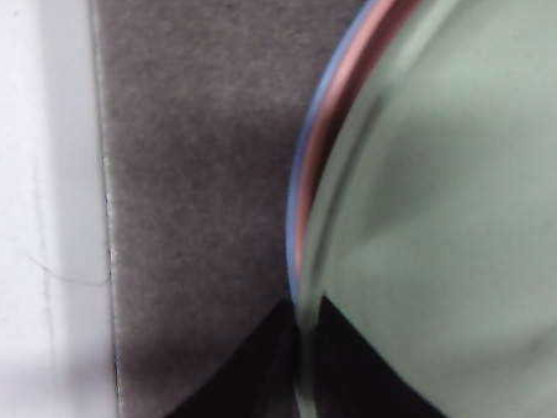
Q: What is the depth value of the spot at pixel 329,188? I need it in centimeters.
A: 13.9 centimetres
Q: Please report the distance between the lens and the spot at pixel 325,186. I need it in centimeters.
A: 13.8 centimetres
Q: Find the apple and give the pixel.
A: apple not visible
